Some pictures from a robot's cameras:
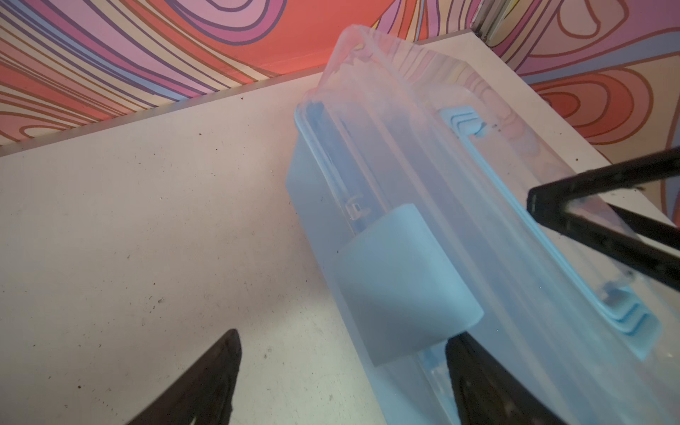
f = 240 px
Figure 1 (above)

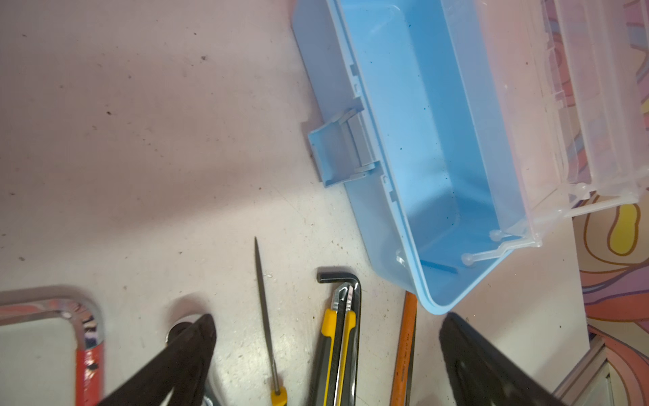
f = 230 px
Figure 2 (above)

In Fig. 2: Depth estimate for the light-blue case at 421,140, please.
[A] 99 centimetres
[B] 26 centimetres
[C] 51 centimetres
B
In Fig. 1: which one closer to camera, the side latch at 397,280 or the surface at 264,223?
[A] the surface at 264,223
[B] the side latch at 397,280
B
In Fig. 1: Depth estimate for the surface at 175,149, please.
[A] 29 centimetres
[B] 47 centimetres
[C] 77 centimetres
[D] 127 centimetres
A
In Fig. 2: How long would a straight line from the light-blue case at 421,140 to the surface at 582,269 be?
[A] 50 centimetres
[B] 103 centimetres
A
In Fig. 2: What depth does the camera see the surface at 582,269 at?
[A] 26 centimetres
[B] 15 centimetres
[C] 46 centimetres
C
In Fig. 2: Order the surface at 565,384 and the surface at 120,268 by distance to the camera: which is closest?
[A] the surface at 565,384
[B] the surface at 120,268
B
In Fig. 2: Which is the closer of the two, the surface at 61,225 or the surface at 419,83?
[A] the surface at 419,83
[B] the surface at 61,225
B
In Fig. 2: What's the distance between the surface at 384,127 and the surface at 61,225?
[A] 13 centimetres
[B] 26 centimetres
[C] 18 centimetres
B
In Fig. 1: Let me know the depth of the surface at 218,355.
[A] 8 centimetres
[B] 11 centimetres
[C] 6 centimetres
A
